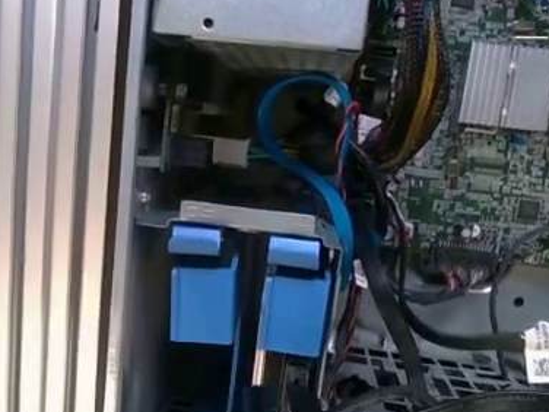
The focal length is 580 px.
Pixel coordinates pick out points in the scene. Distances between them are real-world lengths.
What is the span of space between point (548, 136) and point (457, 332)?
118 millimetres

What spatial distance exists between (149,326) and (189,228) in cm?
6.4

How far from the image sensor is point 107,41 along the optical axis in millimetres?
339

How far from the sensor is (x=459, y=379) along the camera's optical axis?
310mm

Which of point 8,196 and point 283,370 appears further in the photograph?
point 8,196

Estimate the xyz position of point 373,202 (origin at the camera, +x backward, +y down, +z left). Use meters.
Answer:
(-0.247, -0.001, -0.041)

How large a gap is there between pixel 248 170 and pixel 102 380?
10.8 centimetres

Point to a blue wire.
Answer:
(327, 186)

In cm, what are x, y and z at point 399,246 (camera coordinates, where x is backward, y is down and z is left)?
(-31.8, 2.2, -6.7)

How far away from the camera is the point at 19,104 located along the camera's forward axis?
0.345 meters

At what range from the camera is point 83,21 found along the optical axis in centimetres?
33.8

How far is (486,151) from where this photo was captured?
0.313 m

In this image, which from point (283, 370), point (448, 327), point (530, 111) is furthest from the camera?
point (448, 327)

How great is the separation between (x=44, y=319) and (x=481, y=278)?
0.268 metres

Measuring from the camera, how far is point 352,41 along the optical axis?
170mm

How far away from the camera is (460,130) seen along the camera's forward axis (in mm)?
312

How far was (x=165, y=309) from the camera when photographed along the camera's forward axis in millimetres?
252

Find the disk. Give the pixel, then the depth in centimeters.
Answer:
(291, 295), 19.0 centimeters

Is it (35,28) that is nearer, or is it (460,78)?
(460,78)
